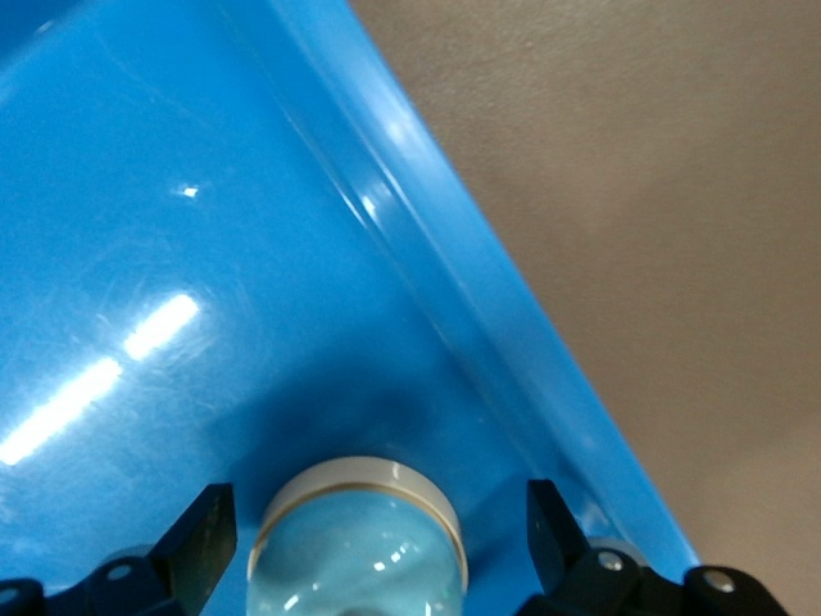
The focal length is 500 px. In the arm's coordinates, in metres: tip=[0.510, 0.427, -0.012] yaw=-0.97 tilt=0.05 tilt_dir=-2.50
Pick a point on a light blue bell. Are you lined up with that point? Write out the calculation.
Light blue bell: at (361, 546)
Spot straight below the gripper: (380, 490)
Offset right in the image ≈ -0.004 m
Offset up in the image ≈ 0.004 m
Image right, in the arm's axes = (cos(yaw), sin(yaw)) = (cos(-0.97), sin(-0.97)) = (0.565, -0.825)
Image up, in the arm's axes = (-sin(yaw), cos(yaw)) = (0.825, 0.565)
Move = offset right × image right + offset up × image up = -0.004 × (0.565, -0.825) + 0.004 × (0.825, 0.565) = (0.001, 0.006) m
Goal = tip + move = (0.510, 0.427) + (0.001, 0.006) = (0.511, 0.433) m
Distance to move = √(0.001² + 0.006²) = 0.006 m
Lined up (within 0.02 m)? 0.006 < 0.02, so yes
